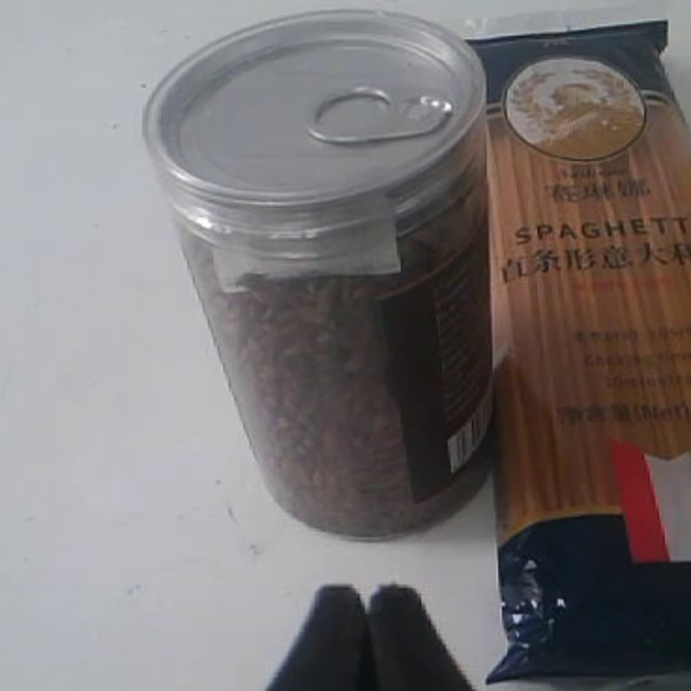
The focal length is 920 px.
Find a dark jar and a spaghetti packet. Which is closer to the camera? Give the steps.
Dark jar: at (328, 319), depth ≈ 19.9 cm
Spaghetti packet: at (639, 338), depth ≈ 26.5 cm
Comparison: 19.9 < 26.5
Closer: dark jar
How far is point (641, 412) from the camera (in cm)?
24.7
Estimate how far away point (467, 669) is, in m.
0.23
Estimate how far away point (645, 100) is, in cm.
34.6
